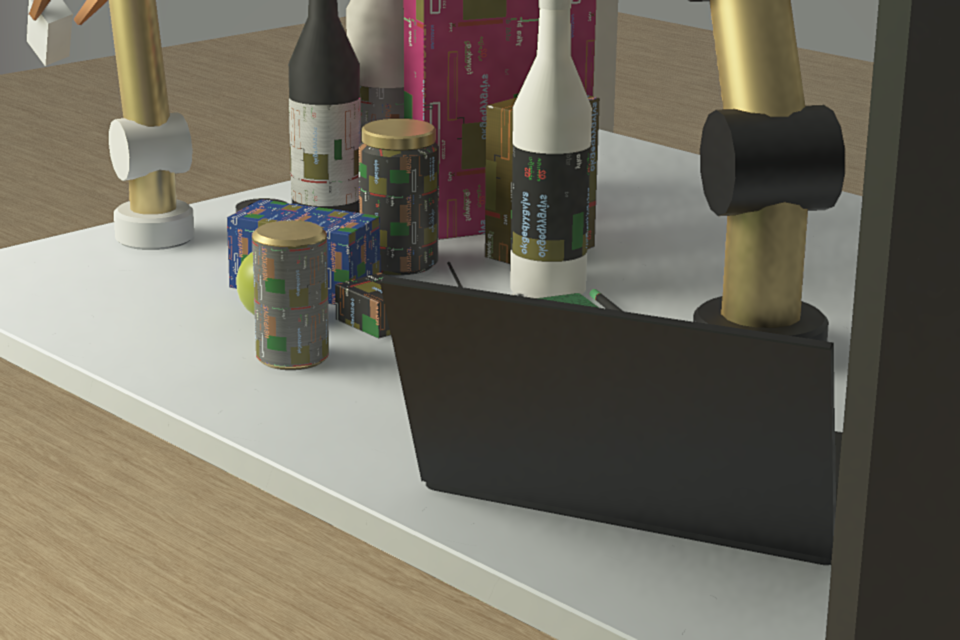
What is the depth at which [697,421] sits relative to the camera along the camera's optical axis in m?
1.316

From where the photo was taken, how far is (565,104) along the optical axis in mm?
1823

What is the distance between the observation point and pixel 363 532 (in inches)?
57.06

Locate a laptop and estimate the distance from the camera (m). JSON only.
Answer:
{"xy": [621, 417], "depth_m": 1.341}

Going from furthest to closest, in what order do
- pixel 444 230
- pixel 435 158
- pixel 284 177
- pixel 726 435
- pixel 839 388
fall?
1. pixel 284 177
2. pixel 444 230
3. pixel 435 158
4. pixel 839 388
5. pixel 726 435

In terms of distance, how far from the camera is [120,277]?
1936mm

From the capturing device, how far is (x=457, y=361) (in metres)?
1.367

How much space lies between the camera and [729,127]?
165.4 cm

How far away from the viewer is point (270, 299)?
5.508ft

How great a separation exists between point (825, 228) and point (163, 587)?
1.470m

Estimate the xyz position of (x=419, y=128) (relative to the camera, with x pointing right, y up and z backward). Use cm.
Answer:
(-6.1, 19.4, -193.0)

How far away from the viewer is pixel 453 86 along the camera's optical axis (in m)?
2.011

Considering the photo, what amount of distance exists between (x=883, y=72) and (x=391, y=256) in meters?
0.986

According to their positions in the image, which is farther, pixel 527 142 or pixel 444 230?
pixel 444 230

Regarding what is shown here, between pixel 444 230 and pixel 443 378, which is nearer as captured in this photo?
pixel 443 378

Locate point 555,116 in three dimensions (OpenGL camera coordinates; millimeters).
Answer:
(72, 194, -1821)

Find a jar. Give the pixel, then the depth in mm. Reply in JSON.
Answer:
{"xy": [402, 192], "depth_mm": 1915}

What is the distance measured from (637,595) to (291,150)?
873 millimetres

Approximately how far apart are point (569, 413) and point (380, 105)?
0.786m
